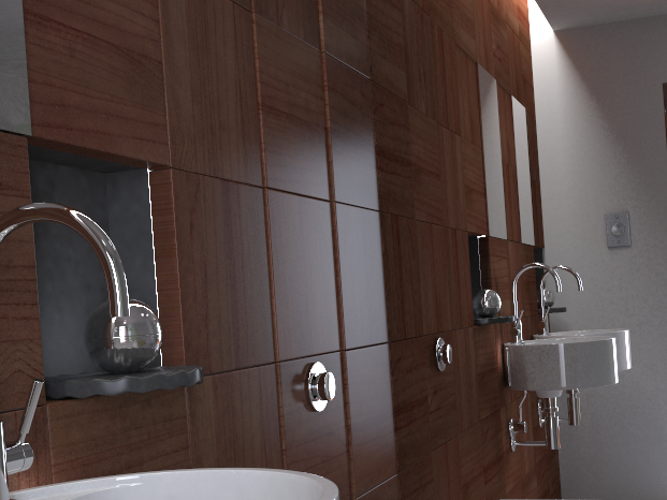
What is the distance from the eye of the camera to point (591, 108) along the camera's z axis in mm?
2132

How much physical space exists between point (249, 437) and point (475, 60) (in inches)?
43.0

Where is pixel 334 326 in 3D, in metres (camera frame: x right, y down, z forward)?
(0.00, 0.16, 1.99)

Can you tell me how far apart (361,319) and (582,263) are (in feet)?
1.69

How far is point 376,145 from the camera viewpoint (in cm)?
233

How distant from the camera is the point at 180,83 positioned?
151 cm

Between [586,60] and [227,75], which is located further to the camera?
[586,60]

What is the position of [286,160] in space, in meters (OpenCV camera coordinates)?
(-0.09, -0.17, 1.84)

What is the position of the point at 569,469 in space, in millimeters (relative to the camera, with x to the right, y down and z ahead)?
(539, 500, 2120)

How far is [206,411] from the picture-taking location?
1483 mm

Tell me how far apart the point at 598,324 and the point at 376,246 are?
547mm

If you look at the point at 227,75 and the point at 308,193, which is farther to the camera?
the point at 308,193

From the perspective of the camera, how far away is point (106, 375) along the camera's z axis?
1.27m

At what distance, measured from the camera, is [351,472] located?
78.9 inches

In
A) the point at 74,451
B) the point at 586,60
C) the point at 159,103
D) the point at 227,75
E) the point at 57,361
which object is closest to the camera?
the point at 74,451

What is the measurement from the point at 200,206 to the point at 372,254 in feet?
2.52

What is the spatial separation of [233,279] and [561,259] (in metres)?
0.87

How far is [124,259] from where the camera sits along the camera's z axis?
58.4 inches

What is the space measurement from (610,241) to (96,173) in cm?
117

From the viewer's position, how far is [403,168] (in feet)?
7.52

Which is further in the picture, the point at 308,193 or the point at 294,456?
the point at 308,193

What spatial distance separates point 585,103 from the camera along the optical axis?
84.2 inches

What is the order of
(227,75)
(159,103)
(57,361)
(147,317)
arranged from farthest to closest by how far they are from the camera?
(227,75) → (159,103) → (57,361) → (147,317)
